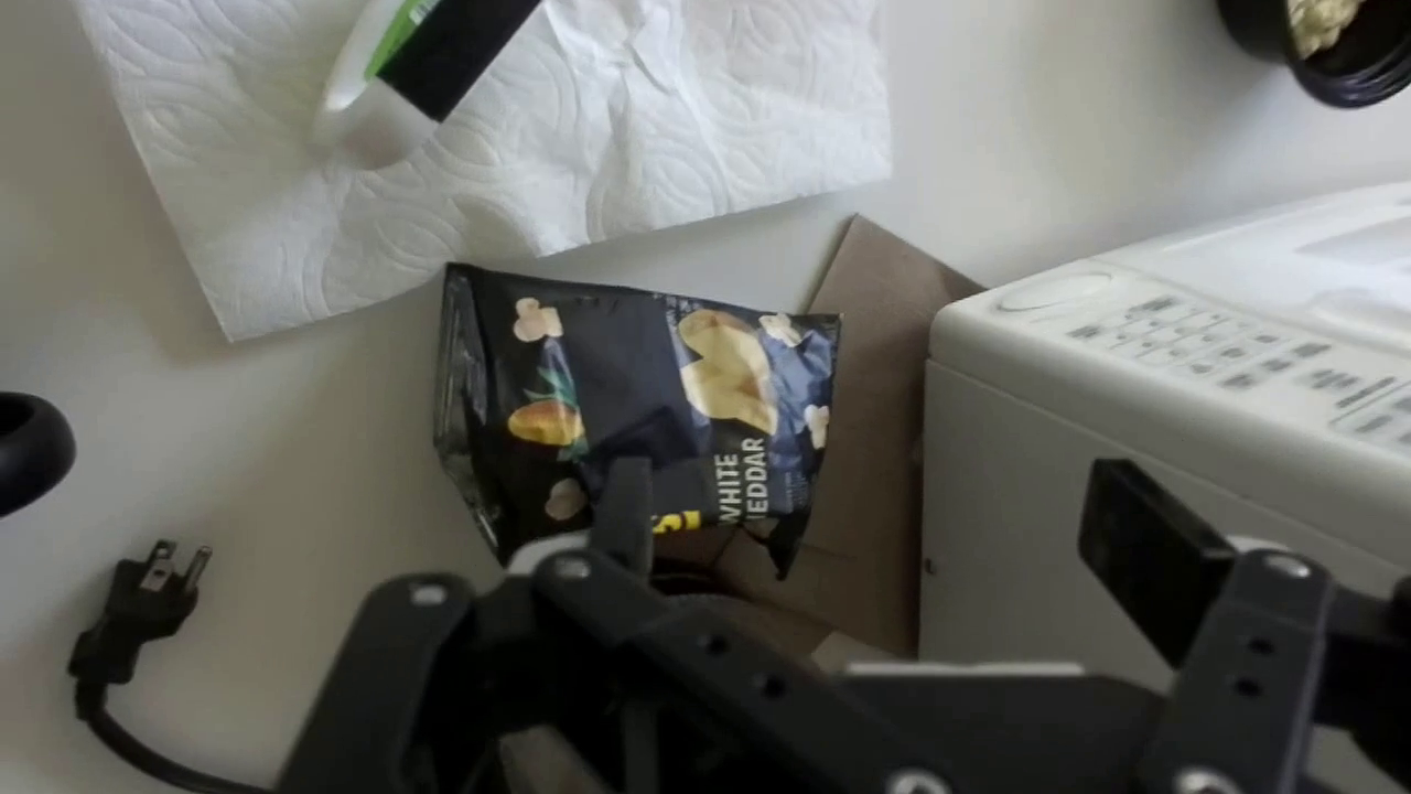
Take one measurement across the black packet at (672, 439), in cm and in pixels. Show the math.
True size ≈ 15.5 cm
Endpoints: (437, 407), (821, 460)
Apparent size = √((821 − 437)² + (460 − 407)²) = 388 px
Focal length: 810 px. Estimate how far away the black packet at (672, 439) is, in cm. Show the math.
Distance from the camera = focal length × true size ÷ apparent size = 810 × 15.5 ÷ 388 = 32.4 cm
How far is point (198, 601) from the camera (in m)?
0.308
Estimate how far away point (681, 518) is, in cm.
30.0
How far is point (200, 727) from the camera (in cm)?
32.4
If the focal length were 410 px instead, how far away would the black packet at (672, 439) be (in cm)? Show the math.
Distance from the camera = focal length × true size ÷ apparent size = 410 × 15.5 ÷ 388 = 16.4 cm
